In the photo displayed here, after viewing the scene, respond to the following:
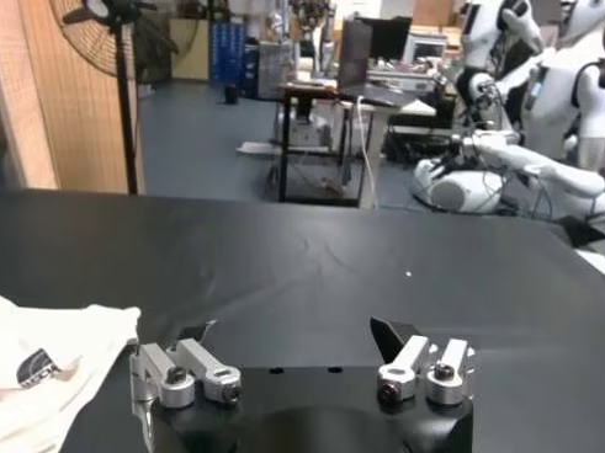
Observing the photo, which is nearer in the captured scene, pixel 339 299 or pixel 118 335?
pixel 118 335

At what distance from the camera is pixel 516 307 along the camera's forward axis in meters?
0.451

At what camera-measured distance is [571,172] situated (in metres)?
1.420

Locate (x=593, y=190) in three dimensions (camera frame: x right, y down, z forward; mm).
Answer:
(971, -121, 1414)

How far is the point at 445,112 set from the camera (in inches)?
157.84

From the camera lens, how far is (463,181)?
103.85 inches

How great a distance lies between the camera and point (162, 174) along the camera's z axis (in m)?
2.975

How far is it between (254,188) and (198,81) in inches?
174.24

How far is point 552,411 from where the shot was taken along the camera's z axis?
32.9 centimetres

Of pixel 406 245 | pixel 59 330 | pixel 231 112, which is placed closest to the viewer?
pixel 59 330

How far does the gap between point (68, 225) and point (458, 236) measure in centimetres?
53.8

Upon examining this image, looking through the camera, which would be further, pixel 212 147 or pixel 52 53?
pixel 212 147

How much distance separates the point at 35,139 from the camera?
1.234m

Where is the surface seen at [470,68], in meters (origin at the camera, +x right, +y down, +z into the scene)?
(1.024, -0.971, 2.561)

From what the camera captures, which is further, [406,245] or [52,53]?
[52,53]

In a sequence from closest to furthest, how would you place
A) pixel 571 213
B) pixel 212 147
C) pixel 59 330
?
pixel 59 330
pixel 571 213
pixel 212 147

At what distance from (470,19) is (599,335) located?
2.497 m

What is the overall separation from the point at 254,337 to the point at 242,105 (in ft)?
18.042

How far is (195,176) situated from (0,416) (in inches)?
113.09

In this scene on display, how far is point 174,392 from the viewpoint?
14.2 cm

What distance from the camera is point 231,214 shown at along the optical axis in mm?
592

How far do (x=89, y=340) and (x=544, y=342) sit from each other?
0.420m

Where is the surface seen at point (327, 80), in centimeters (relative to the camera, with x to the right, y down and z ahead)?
(13.3, -81.3, 228.5)
